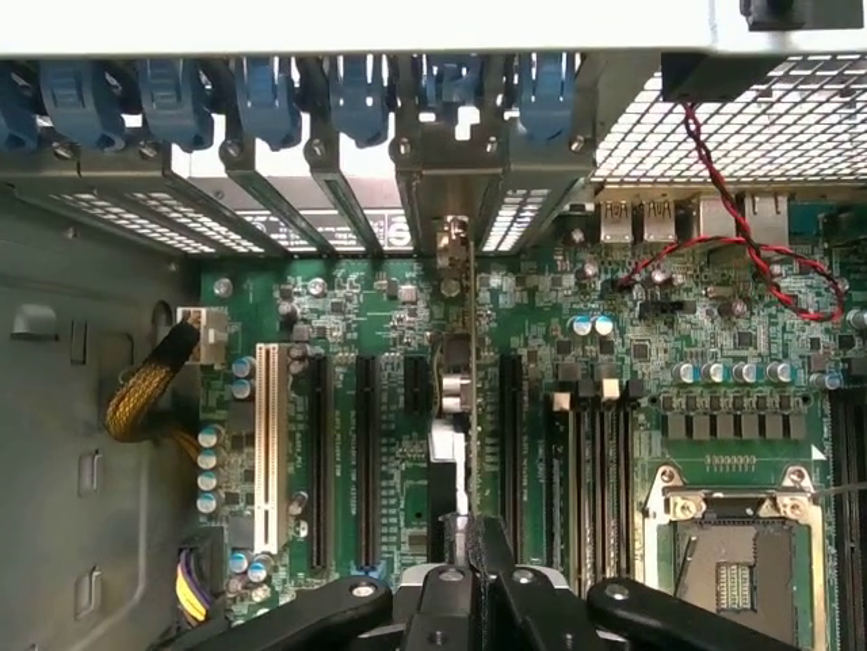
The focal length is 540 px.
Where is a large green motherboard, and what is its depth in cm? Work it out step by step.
Pixel: (682, 383)
Endpoints: (201, 409), (831, 440)
Size in the image = sqrt((831 - 201)^2 + (440 - 409)^2) = 631 px
Real size: about 27.6 cm
Depth = focal length * real size / size in the image = 540 * 27.6 / 631 = 23.6 cm
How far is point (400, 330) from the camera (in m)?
0.235
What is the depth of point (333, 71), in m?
0.110
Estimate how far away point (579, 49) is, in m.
0.085
